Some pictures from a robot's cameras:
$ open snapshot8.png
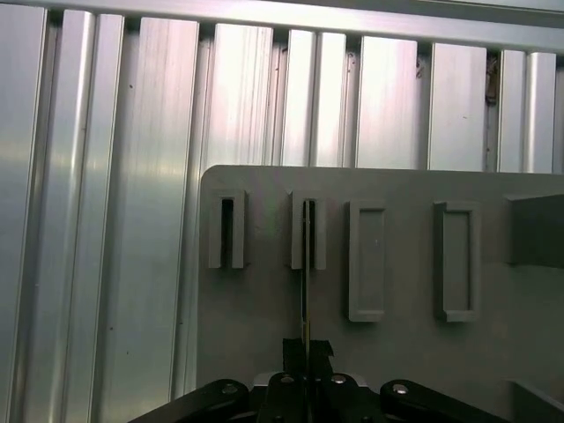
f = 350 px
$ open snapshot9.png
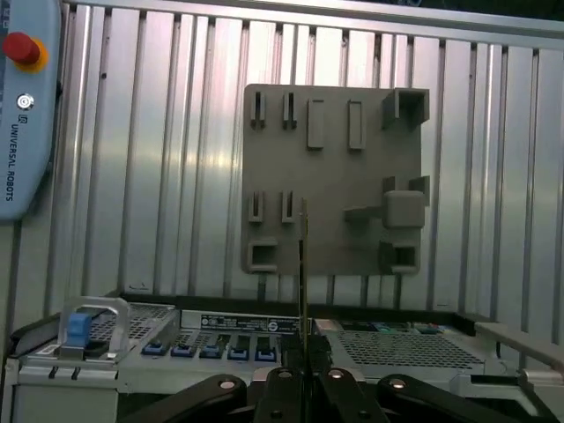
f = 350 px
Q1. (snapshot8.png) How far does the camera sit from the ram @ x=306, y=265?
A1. I'd estimate 15.8 cm.

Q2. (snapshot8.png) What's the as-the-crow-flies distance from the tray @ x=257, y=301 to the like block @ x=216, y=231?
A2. Best guess: 4.2 cm.

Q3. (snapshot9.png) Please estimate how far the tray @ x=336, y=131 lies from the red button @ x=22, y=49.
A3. It comes to 33.2 cm.

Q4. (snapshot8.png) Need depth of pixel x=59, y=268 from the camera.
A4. Close to 17.9 cm.

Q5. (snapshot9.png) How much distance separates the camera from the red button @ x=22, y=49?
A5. Depth: 34.2 cm.

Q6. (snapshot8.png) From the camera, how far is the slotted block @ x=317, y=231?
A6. The depth is 15.5 cm.

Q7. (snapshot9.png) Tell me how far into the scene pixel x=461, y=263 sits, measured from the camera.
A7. Looks like 41.3 cm.

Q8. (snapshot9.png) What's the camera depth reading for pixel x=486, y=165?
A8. Maybe 41.9 cm.

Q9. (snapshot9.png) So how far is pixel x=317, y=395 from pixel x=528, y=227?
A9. 42.2 cm

